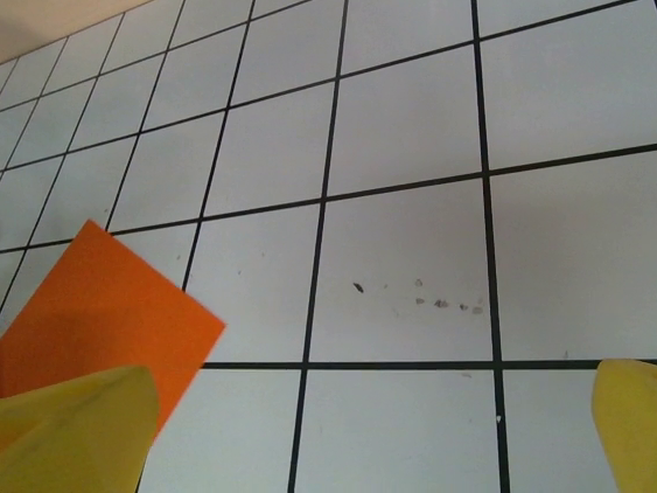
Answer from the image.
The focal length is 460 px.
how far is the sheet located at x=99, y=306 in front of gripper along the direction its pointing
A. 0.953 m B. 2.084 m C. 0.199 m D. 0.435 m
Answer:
C
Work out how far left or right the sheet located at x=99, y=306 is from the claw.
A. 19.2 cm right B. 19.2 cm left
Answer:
B
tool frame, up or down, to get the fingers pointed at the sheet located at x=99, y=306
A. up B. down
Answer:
B
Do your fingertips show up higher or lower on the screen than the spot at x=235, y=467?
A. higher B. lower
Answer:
A
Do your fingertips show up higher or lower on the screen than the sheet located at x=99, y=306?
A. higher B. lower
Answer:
B
